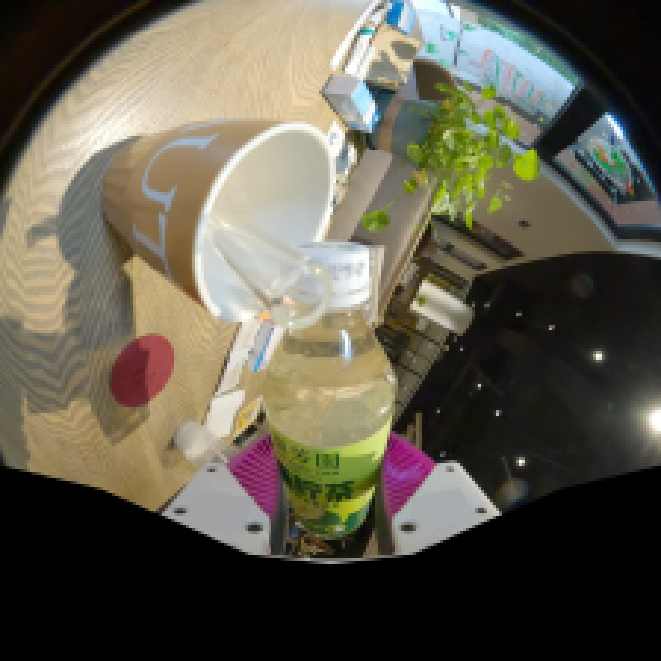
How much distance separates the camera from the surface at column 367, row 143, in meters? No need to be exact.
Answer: 0.36
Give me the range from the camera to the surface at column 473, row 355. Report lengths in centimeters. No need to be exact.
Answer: 454
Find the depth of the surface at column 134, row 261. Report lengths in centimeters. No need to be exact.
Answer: 15
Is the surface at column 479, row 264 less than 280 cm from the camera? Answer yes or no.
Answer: No
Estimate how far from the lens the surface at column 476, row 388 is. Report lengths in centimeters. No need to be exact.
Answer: 387
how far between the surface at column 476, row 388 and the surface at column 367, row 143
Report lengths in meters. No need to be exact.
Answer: 4.47
